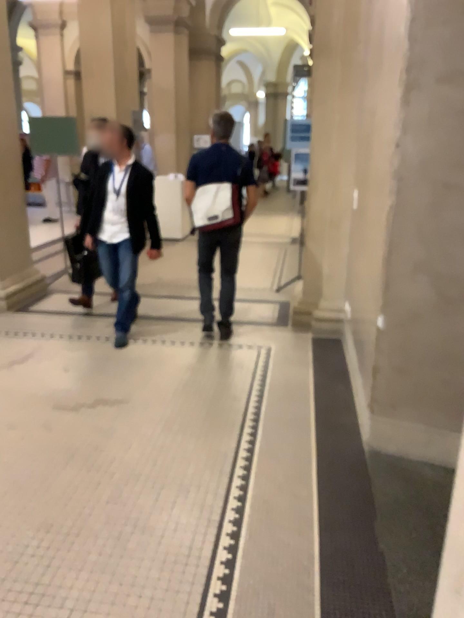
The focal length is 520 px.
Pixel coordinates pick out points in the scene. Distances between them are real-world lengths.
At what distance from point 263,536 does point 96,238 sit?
118 inches

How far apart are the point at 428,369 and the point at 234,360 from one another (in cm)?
168

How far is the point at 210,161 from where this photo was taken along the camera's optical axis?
12.8ft

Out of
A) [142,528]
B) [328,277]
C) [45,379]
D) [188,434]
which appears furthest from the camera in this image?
[328,277]

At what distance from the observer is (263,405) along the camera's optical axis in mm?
3270

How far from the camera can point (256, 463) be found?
2.67 metres

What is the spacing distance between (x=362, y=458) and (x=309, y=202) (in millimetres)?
2524

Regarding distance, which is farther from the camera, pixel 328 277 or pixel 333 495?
pixel 328 277

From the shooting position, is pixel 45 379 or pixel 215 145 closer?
pixel 45 379

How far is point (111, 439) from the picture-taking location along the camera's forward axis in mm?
2863

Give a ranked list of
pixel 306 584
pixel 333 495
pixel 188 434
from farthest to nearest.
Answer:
pixel 188 434
pixel 333 495
pixel 306 584

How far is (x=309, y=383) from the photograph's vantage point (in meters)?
3.57

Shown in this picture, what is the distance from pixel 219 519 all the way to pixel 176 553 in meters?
0.26

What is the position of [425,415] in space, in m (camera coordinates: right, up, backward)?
(0.98, -0.55, -2.64)

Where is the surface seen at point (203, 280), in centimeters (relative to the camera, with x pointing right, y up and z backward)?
(-25, 23, -434)

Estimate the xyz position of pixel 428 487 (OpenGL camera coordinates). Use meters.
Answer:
(0.92, -0.85, -2.46)

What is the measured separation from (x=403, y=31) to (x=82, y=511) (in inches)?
98.6

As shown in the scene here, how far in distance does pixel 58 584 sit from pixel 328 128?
145 inches

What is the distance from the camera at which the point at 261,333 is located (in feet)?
14.9

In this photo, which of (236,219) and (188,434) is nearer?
(188,434)

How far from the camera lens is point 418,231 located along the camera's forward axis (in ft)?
7.95

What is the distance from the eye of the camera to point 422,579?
6.45 ft

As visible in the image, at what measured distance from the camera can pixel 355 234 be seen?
3939 mm
